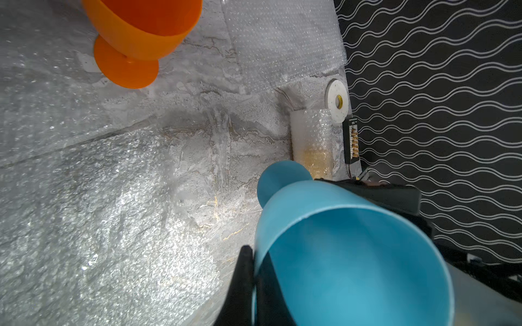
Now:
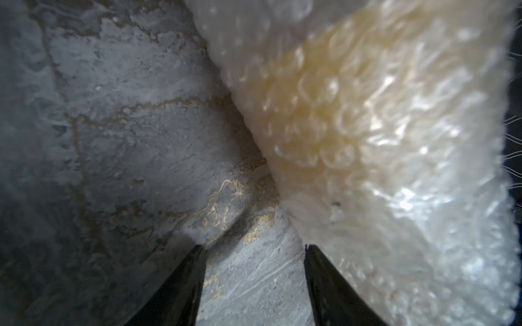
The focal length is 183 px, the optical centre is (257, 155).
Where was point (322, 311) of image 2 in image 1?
on the gripper
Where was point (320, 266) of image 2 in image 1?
on the gripper
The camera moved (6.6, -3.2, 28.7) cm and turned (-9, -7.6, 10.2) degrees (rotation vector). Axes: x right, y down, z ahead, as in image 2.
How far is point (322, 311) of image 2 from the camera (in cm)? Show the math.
In image 1: it moves with the camera, so can't triangulate
Estimated depth ≈ 7.8 cm
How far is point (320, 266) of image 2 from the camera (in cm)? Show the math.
In image 1: it moves with the camera, so can't triangulate
Estimated depth ≈ 7.5 cm
